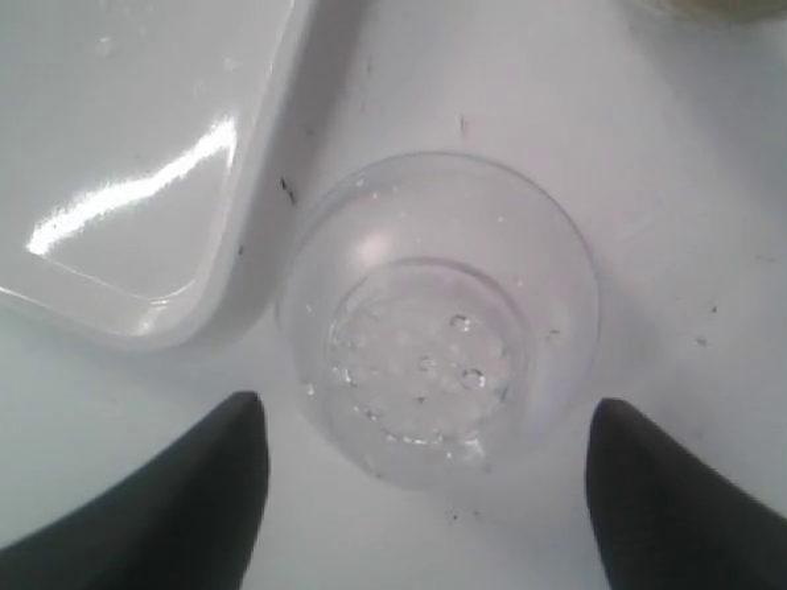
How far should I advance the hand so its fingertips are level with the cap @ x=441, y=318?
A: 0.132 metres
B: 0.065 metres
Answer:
B
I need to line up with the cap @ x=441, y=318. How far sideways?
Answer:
0.005 metres to the right
